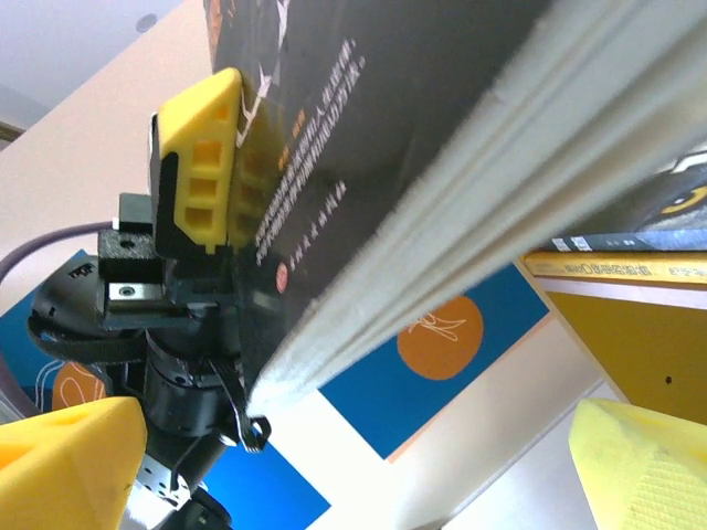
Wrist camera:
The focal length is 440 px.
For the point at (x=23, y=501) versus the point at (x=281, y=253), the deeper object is the point at (x=281, y=253).
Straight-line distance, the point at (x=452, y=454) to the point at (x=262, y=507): 13.9 inches.
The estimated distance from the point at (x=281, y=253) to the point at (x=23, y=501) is 2.3 inches.
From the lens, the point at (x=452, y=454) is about 31.2 inches away.
